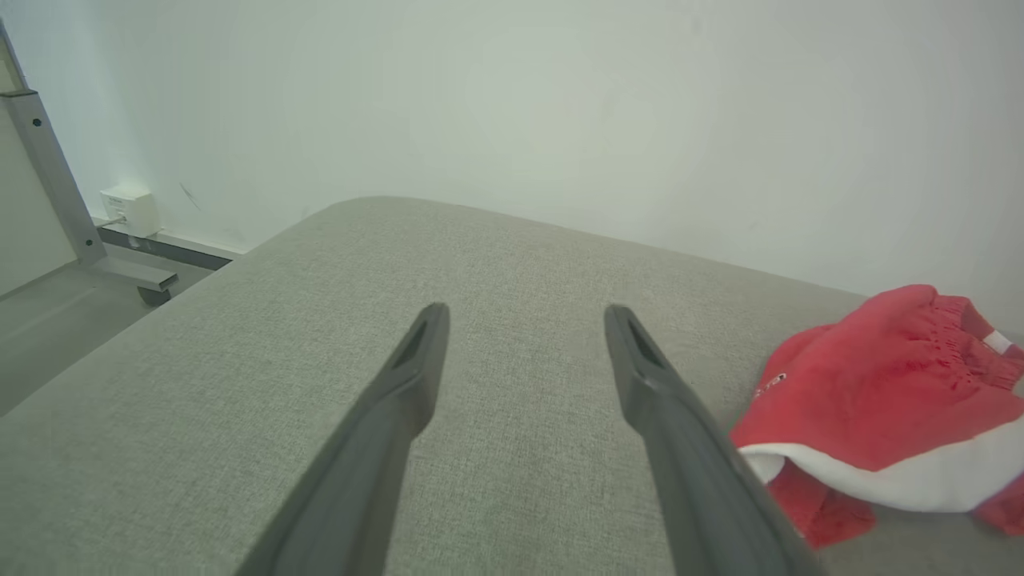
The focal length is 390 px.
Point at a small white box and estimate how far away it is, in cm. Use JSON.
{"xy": [129, 210], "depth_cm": 79.7}
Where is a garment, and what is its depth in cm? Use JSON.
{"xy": [888, 399], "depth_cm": 22.9}
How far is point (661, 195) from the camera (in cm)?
61.1
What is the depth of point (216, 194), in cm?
77.4
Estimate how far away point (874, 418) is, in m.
0.22
